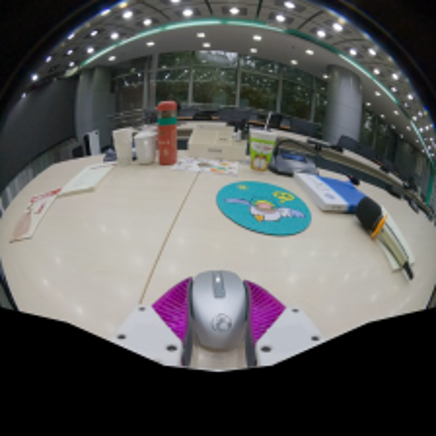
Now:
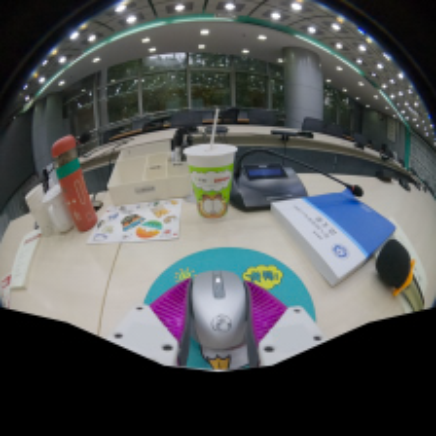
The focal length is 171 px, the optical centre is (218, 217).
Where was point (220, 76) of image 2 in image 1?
[269, 81]
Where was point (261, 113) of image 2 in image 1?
[303, 124]
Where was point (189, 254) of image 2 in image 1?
[244, 181]
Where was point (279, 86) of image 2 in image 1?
[323, 101]
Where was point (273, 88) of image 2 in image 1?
[318, 102]
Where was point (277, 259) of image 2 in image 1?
[293, 193]
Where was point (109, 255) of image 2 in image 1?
[192, 175]
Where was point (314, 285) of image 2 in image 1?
[312, 207]
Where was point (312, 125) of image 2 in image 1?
[347, 144]
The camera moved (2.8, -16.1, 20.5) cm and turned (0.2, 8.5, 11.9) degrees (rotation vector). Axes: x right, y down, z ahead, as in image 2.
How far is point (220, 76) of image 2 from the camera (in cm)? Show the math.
Match in image 1: (269, 81)
Lens distortion: too large to triangulate
Depth ≈ 365.3 cm
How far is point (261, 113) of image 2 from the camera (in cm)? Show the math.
Match in image 1: (303, 124)
Lens distortion: too large to triangulate
Depth ≈ 269.7 cm
